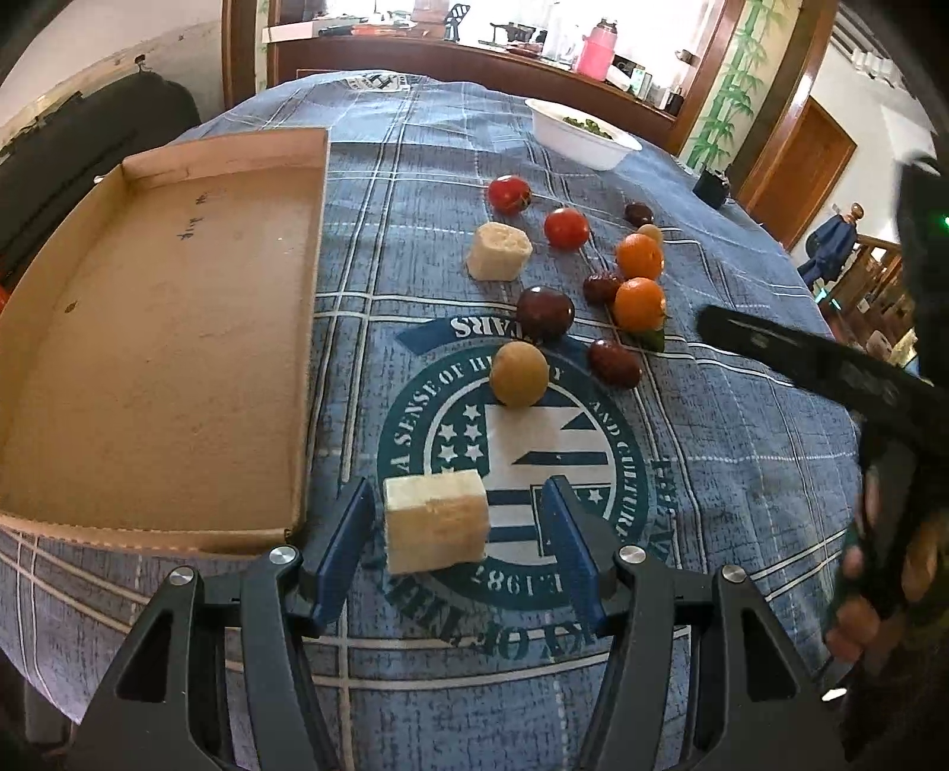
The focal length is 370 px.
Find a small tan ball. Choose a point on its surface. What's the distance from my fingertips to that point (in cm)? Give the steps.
Where the fingertips would meet: at (455, 483), depth ≈ 13.1 cm
Small tan ball: at (519, 368), depth ≈ 14.8 cm
Forward = object depth - fingertip depth = 14.8 - 13.1 = 1.7 cm
Right of the fingertips ≈ 2.6 cm
Down from the fingertips ≈ -4.3 cm
Distance = √(forward² + right² + down²) = √(1.7² + 2.6² + (-4.3)²) = 5.3 cm
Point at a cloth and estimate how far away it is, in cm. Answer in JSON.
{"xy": [716, 464], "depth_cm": 16.1}
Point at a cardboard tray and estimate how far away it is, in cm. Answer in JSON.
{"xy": [156, 333], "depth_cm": 13.7}
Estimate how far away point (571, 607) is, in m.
0.114
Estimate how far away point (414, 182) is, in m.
0.256
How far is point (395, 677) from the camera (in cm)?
8.9
